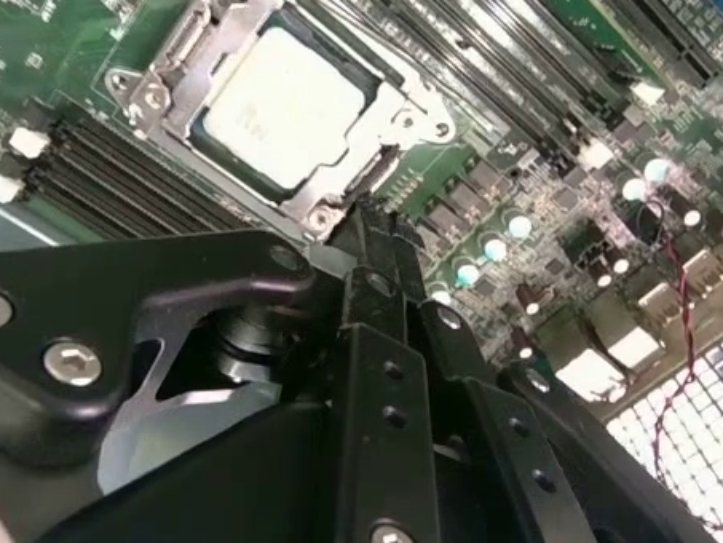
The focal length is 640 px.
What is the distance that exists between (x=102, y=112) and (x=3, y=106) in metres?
0.034

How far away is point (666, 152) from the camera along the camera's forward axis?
8.93 inches

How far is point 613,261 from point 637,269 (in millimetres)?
19

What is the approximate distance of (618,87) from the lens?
8.23 inches

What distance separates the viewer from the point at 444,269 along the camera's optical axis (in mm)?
248

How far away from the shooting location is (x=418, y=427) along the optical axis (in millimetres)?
83

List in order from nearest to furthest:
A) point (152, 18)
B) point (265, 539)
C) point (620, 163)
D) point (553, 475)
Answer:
1. point (265, 539)
2. point (553, 475)
3. point (152, 18)
4. point (620, 163)

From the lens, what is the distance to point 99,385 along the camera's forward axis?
0.067 m

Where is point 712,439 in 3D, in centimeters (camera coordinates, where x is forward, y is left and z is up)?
(20.7, -11.3, -5.4)

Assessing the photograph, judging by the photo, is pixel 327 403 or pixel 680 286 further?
pixel 680 286

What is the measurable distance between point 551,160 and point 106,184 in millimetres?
156

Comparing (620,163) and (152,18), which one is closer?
(152,18)

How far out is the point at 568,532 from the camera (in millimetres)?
76

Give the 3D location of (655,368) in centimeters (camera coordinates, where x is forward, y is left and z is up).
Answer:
(23.9, -10.9, -3.6)

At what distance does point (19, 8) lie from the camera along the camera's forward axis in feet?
0.632

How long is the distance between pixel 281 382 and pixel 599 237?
16.6 cm

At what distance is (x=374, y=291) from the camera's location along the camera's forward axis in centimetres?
12.0
